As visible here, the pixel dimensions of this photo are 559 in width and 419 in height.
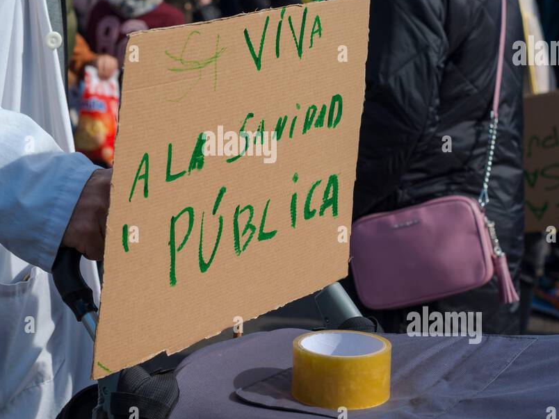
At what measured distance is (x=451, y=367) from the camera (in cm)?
128

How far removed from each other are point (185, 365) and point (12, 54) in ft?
2.09

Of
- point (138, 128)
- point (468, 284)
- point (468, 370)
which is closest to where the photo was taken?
point (138, 128)

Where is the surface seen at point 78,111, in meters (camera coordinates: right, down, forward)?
(-0.94, -0.46, 4.56)

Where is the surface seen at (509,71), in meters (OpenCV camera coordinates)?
(0.55, -0.33, 2.37)

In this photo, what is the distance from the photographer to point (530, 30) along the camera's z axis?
331cm

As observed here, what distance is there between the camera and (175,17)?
15.6ft

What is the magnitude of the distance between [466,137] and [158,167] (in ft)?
4.38

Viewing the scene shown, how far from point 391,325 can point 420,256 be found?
0.19 m

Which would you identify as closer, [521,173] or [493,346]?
[493,346]

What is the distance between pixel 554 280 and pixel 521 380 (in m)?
3.79

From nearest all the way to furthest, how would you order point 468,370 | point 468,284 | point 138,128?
point 138,128, point 468,370, point 468,284

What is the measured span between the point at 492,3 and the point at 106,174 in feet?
4.57

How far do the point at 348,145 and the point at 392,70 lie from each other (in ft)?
2.60

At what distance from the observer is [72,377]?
1.73 meters

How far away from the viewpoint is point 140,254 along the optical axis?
107 centimetres

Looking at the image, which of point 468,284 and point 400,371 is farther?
point 468,284

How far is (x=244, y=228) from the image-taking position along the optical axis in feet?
3.93

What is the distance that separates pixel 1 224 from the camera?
1.14 meters

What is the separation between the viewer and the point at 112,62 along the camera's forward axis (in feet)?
14.9

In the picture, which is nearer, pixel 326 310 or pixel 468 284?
pixel 326 310

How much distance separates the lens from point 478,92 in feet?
7.48

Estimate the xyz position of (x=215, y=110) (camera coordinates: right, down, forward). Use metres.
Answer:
(-0.07, -0.11, 1.13)
